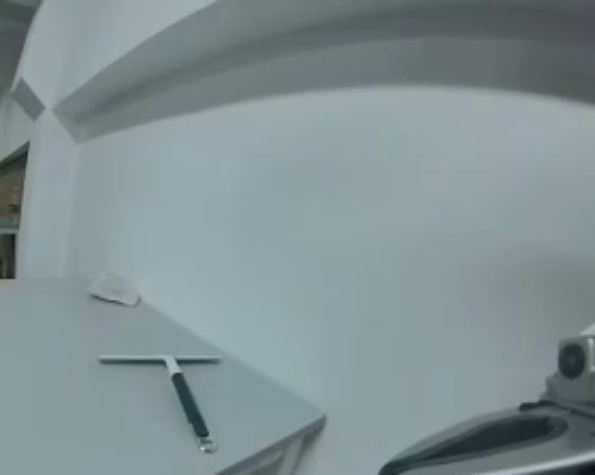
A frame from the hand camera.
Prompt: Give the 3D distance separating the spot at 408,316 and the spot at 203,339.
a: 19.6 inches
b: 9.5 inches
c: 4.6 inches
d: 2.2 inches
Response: a

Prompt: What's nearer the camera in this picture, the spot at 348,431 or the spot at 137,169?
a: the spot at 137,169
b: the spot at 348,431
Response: b

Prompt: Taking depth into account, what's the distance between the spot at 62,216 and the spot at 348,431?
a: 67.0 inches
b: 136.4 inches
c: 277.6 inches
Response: a

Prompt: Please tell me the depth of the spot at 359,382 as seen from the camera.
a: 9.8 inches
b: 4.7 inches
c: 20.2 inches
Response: c

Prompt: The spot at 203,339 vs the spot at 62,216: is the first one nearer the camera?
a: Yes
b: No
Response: a

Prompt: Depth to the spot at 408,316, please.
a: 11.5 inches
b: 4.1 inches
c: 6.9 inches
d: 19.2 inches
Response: d

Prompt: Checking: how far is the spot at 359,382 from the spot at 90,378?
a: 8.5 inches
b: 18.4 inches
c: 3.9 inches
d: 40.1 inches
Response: b

